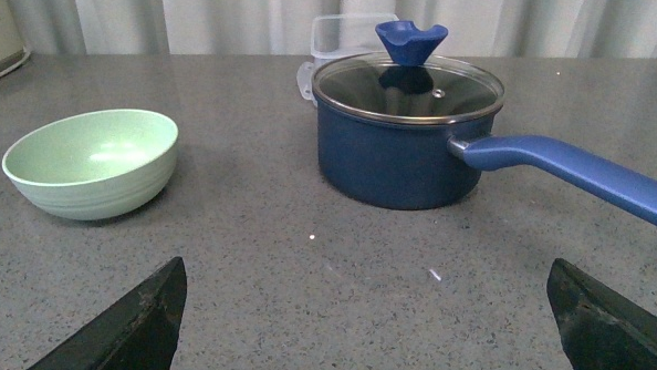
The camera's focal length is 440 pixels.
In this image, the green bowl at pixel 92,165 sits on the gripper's left.
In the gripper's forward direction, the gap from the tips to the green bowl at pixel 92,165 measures 28.7 centimeters.
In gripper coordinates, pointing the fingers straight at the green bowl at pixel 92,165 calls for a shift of 22.8 centimeters to the left and 13.5 centimeters down.
